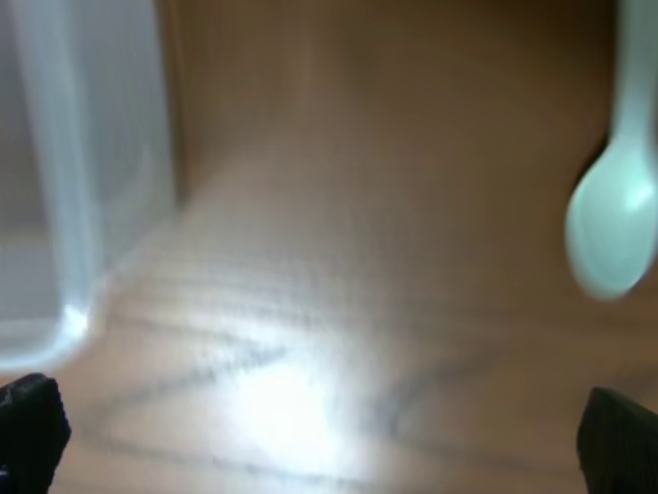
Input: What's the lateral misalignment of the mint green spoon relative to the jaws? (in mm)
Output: 113mm to the right
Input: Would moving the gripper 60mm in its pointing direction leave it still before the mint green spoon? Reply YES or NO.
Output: YES
